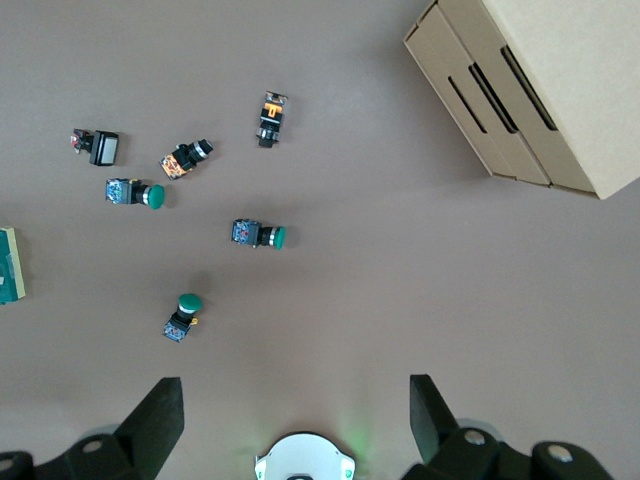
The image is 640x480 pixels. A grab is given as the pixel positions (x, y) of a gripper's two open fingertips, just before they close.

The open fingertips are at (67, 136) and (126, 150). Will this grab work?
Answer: Yes

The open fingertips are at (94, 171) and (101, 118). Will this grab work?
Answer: Yes

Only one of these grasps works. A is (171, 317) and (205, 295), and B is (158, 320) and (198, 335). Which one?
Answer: B

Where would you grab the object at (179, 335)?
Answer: [[162, 306], [205, 332]]

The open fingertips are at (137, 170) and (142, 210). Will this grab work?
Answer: Yes

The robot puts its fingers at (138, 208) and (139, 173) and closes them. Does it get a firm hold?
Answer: Yes

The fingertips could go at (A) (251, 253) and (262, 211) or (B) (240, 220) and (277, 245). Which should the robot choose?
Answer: A

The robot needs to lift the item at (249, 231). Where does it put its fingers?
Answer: [[256, 250], [262, 215]]

